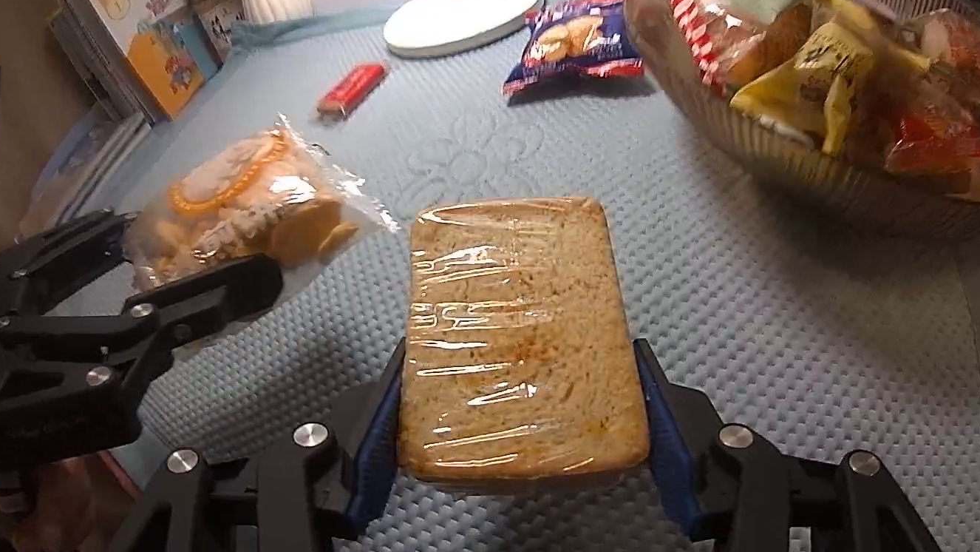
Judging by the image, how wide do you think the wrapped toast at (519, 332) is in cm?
5.2 centimetres
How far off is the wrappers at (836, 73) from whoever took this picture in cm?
12.9 centimetres
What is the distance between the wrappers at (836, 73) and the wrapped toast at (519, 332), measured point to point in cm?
14.3 centimetres
